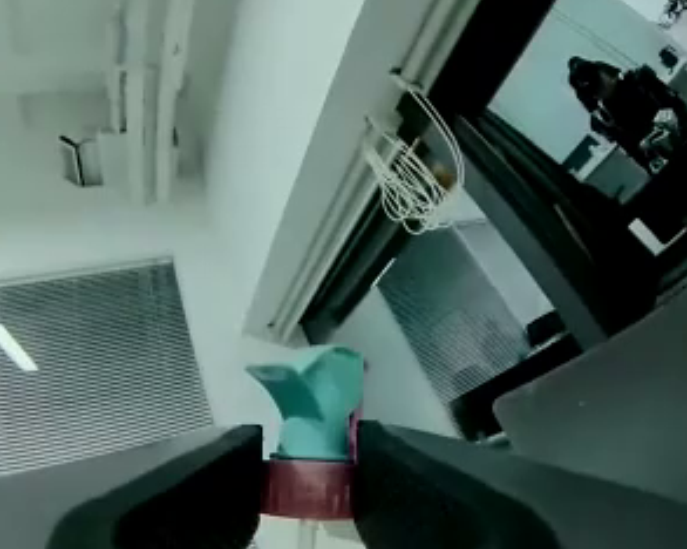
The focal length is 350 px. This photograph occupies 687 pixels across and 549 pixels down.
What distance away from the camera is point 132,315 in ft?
5.398

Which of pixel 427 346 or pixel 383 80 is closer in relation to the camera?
pixel 383 80

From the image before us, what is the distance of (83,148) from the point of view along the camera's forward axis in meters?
1.750

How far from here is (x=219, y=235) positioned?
1.942 m

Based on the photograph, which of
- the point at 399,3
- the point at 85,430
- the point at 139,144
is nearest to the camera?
the point at 399,3

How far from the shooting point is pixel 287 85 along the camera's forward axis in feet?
3.293

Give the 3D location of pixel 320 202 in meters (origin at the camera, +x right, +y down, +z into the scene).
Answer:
(-0.077, -0.240, 1.173)

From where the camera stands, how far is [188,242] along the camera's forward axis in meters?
1.994

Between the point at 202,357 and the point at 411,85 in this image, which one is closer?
the point at 411,85

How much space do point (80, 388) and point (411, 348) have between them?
169.3cm

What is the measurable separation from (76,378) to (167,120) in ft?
4.523

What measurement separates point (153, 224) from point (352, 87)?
1651 mm

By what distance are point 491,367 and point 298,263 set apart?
139.0 centimetres

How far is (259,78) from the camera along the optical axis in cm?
118.8

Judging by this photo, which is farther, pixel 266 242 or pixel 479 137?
pixel 266 242

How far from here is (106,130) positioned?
176.8 cm

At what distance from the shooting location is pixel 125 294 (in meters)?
1.687

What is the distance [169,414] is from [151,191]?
1.358m

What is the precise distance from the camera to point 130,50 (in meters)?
1.260

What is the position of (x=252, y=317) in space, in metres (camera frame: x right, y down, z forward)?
(-0.445, 0.216, 1.698)

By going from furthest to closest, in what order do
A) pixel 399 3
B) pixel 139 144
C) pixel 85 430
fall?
pixel 139 144, pixel 85 430, pixel 399 3

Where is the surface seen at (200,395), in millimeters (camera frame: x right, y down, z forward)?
(-674, 586, 1579)

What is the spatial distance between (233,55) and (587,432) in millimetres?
1779
